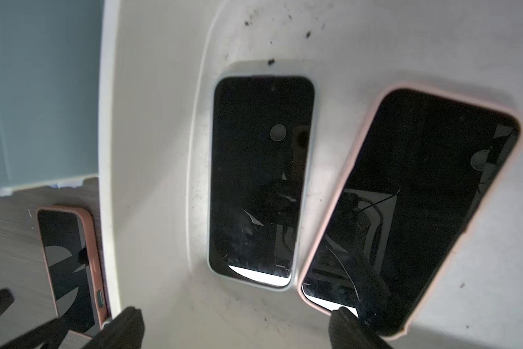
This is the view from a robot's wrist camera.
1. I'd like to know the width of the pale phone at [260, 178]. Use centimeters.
7.3cm
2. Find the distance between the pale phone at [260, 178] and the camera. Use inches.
6.4in
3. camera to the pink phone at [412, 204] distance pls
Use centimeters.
13.7cm
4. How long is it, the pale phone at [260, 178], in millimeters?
150mm
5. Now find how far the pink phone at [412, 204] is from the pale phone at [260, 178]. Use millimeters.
99mm
